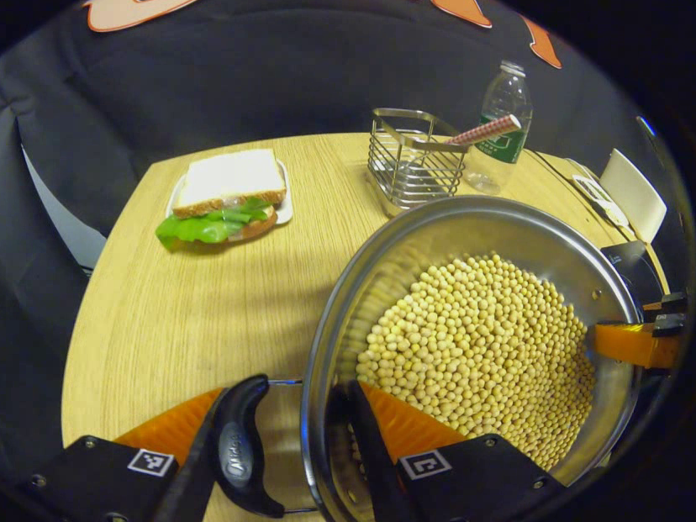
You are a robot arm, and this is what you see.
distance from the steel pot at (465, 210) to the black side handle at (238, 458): 20 cm.
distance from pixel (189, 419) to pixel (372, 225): 24 cm.
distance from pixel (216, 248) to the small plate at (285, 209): 8 cm.
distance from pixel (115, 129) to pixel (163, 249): 48 cm.
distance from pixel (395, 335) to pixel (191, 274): 19 cm.
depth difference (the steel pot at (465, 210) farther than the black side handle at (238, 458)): 10 cm.
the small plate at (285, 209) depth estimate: 26 cm.
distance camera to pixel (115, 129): 37 cm.
